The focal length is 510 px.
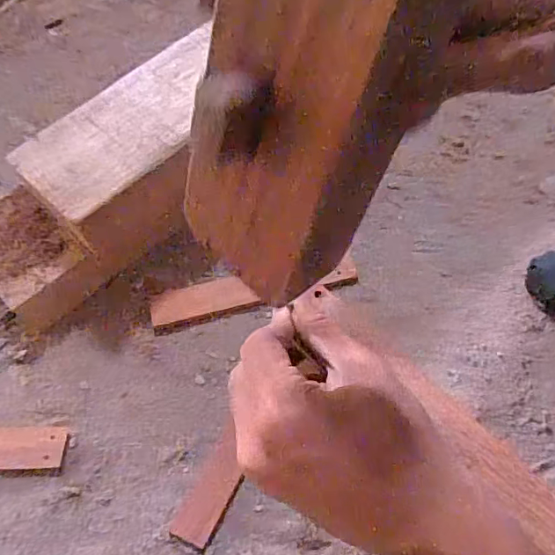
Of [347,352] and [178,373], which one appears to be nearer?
[347,352]

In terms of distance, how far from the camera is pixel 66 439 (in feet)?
1.589

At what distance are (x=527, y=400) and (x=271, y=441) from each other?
1.206 ft

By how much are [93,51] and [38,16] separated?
10.6cm

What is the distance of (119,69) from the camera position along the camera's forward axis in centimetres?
76.0

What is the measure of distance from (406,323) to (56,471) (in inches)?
14.18

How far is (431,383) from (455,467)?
0.917 ft

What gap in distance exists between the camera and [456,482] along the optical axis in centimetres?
20.8

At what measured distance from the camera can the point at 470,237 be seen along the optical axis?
0.564 m

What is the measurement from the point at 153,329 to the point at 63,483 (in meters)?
0.163

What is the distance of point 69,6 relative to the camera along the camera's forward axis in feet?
2.684

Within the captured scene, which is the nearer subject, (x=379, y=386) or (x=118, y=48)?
(x=379, y=386)

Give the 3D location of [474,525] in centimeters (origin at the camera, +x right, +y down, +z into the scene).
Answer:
(8.1, 10.2, 19.9)

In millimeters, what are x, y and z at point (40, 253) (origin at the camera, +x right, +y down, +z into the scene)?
(-235, -21, 531)

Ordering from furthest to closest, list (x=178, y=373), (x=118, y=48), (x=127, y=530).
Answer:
(x=118, y=48) → (x=178, y=373) → (x=127, y=530)

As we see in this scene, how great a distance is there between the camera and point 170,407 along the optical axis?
497 mm

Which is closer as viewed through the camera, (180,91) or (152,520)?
(152,520)

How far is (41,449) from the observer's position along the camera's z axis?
1.572 ft

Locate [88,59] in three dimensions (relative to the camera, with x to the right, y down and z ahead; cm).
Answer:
(-26.7, -30.9, 77.2)

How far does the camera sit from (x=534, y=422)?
0.460 m

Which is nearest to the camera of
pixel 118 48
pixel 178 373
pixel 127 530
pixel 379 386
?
pixel 379 386

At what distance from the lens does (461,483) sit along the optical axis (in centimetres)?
20.7

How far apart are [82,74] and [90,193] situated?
0.376 m
